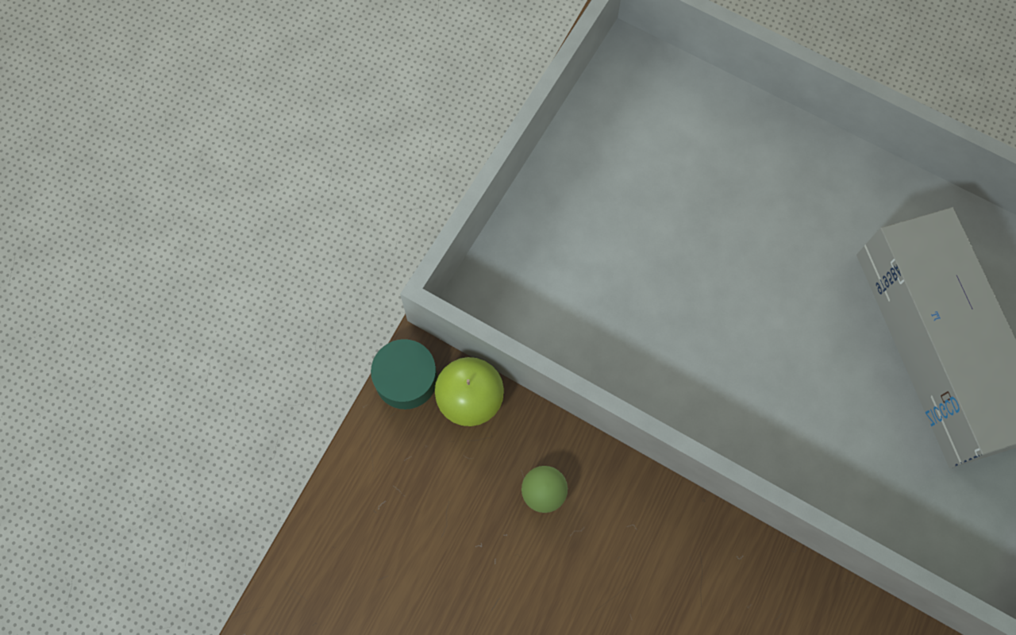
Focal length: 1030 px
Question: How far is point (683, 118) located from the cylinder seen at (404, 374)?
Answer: 38.0cm

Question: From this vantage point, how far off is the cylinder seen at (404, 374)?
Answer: 91.1cm

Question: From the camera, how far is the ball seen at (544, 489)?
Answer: 87.0cm

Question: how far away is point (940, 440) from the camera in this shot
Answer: 91.7cm

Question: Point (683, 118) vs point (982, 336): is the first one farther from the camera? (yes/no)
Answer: yes

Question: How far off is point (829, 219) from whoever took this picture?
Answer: 98.9cm

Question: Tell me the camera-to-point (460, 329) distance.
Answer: 88.0cm

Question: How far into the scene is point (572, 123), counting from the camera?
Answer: 102.0cm

